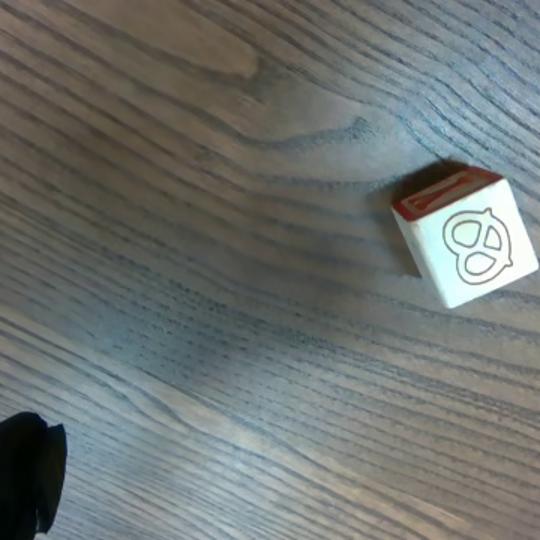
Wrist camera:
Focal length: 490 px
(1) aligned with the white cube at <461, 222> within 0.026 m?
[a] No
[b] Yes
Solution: a
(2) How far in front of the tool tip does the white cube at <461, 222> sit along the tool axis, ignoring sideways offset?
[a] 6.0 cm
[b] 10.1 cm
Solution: a
